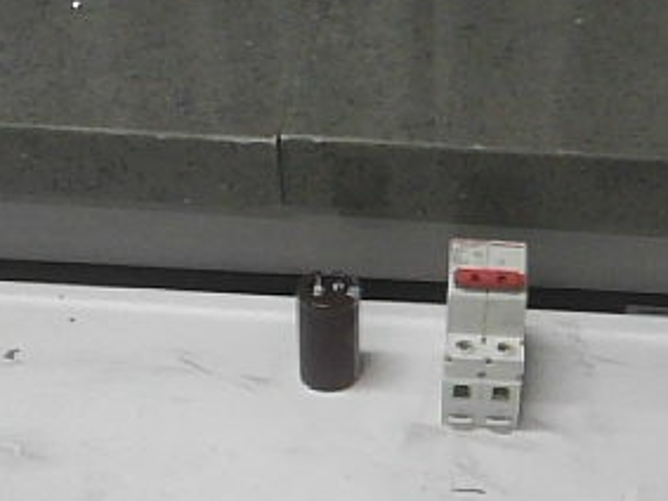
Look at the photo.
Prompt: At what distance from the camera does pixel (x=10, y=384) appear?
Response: 22.2 inches or so.

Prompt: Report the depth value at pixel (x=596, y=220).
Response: It's about 22.3 inches away.

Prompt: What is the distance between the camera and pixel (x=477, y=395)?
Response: The depth is 20.3 inches.

